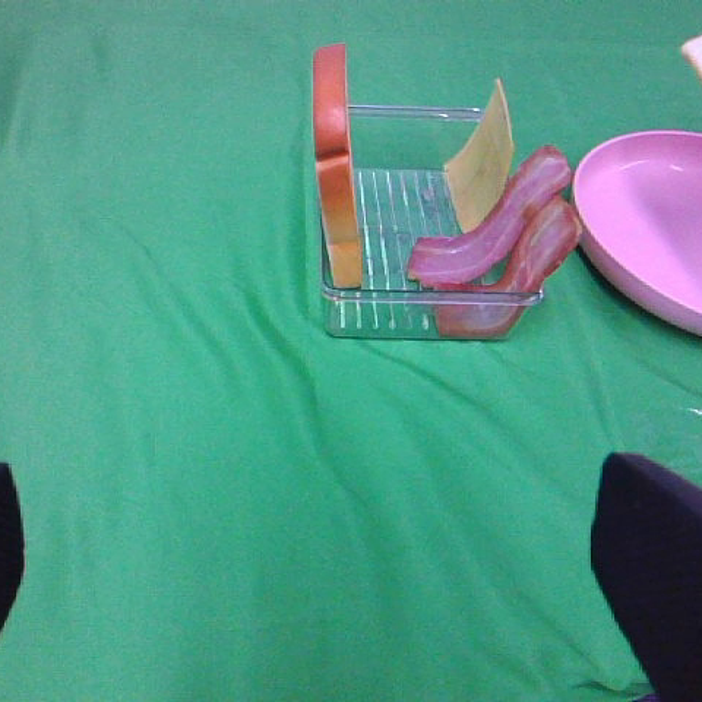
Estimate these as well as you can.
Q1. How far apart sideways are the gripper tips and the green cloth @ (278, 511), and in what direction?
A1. Left 0.012 meters.

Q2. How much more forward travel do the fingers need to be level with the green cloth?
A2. Approximately 0.221 meters.

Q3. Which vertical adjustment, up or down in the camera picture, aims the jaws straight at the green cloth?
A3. Down.

